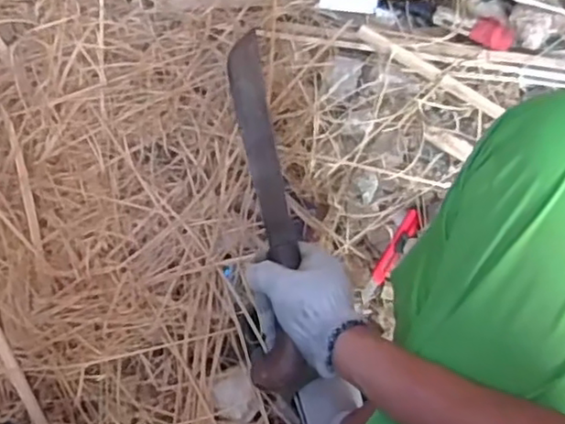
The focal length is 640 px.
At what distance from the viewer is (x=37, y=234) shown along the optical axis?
90.7 cm

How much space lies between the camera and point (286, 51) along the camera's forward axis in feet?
3.223

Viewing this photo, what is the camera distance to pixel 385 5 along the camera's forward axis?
40.89 inches

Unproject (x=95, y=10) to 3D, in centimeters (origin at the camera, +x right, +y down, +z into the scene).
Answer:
(-28.3, -30.4, 96.6)

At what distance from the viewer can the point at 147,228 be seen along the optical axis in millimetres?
908

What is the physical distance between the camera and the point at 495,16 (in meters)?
1.056

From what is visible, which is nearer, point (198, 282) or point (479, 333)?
point (479, 333)

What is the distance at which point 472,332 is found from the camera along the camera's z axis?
0.542 meters

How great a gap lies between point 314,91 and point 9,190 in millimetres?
472

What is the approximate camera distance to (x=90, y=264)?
886 millimetres

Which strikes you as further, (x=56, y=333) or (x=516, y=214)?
(x=56, y=333)

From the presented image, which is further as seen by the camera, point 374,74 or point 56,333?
point 374,74

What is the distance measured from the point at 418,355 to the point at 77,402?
50.6cm

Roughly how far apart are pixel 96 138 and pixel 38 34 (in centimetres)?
19.8

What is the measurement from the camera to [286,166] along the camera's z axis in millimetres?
954

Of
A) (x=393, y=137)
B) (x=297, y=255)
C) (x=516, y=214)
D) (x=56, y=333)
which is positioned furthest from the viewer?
(x=393, y=137)

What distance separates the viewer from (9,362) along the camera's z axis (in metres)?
0.871

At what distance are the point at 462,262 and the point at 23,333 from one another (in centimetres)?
62.6

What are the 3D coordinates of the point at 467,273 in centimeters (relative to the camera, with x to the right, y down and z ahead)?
(15.6, 5.2, 54.2)

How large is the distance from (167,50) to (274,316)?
53.2 cm

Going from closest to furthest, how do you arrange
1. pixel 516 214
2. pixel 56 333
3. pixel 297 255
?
pixel 516 214
pixel 297 255
pixel 56 333

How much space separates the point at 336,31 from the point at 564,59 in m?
0.353

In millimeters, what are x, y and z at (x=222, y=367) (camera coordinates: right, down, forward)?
(-83, 213, 870)
